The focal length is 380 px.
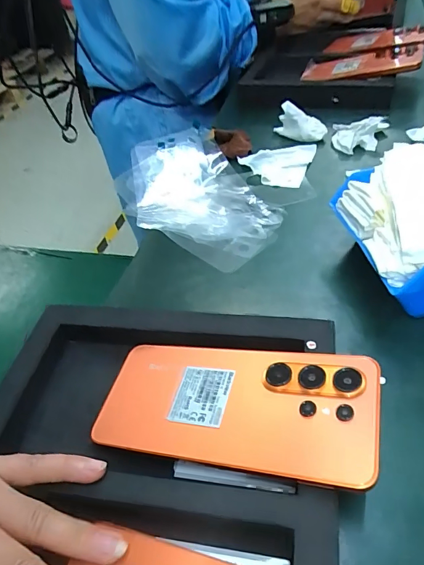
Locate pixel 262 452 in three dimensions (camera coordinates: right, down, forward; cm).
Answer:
(2.7, 9.1, 19.4)

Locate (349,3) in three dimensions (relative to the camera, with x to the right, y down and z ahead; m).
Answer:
(0.234, -0.463, 0.701)

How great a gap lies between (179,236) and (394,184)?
0.206 meters

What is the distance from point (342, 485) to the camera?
171mm

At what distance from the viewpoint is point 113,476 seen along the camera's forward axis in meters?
0.202

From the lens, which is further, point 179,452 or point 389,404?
point 389,404

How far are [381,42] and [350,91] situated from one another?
137 millimetres

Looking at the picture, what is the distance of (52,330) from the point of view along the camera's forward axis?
0.958ft

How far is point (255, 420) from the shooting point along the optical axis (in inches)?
8.23

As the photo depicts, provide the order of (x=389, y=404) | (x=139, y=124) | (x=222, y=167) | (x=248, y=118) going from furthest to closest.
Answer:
(x=139, y=124)
(x=248, y=118)
(x=222, y=167)
(x=389, y=404)

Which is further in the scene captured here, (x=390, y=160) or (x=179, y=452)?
(x=390, y=160)

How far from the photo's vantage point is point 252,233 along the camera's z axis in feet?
1.257

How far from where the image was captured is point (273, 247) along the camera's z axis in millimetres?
373

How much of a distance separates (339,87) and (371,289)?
1.267 feet

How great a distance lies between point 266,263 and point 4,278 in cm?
61.5

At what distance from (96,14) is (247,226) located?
56.8 centimetres

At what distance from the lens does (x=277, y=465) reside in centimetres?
18.6

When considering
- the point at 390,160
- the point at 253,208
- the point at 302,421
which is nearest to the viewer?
the point at 302,421

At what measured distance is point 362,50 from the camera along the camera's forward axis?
64.2 cm

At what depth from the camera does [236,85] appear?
65.6 cm

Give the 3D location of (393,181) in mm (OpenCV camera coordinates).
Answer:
(159, -85, 340)

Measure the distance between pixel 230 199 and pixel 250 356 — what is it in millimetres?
240
